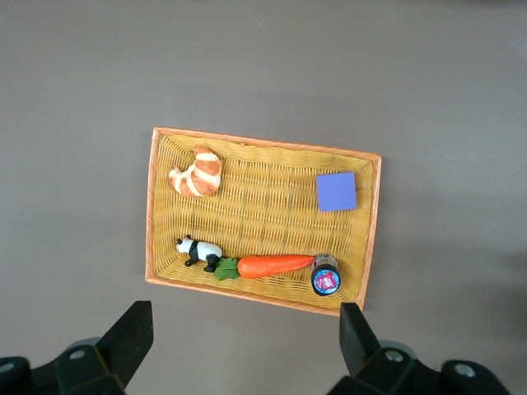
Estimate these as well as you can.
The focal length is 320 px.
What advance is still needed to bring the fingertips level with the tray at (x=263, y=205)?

Around 44.4 cm.

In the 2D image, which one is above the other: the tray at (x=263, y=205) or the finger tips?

The tray at (x=263, y=205).

